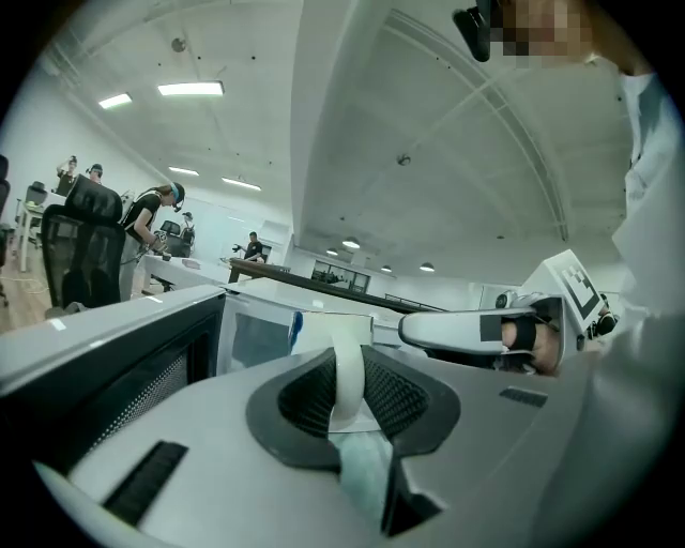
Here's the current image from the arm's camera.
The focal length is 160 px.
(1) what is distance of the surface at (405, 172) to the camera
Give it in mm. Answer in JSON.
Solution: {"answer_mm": 2745}
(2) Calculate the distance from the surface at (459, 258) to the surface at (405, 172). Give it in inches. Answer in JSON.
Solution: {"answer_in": 168}
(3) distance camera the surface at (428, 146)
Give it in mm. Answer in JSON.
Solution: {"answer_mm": 2023}
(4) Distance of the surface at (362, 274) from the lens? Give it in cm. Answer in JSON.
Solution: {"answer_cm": 727}
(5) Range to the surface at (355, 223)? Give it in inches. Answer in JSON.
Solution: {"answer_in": 201}
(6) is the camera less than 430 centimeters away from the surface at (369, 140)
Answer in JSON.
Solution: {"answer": true}
